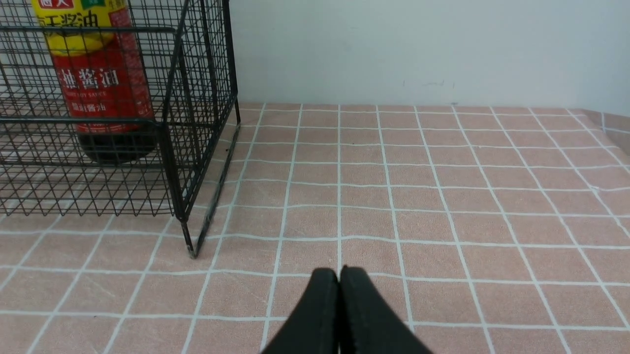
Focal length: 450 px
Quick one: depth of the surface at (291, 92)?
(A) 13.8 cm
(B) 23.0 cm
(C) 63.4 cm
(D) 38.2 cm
C
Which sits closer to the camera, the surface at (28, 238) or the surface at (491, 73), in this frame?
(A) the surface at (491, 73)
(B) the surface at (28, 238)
B
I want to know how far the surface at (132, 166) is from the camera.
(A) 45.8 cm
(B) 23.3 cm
A
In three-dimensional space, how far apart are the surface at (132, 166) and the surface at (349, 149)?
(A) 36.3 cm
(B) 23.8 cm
B
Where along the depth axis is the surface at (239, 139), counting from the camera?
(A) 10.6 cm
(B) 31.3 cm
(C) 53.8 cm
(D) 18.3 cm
C
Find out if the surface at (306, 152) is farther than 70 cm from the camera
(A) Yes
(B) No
B
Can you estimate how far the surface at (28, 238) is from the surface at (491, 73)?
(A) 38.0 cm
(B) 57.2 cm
B
